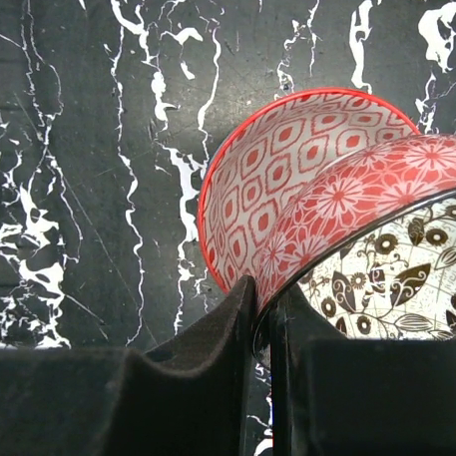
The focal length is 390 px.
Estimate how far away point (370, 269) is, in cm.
18.2
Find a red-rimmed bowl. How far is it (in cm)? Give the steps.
Position in the image: (278, 150)
Endpoints: (200, 242), (368, 94)
Apparent size = √((368 − 200)² + (242 − 94)²) = 224 px
Actual size ≈ 9.6 cm
Distance from the camera = focal length × actual size / apparent size = 390 × 9.6 / 224 = 16.7 cm
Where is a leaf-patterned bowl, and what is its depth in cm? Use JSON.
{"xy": [422, 233], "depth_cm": 17.1}
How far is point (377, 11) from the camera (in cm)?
24.7
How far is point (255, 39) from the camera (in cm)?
24.2
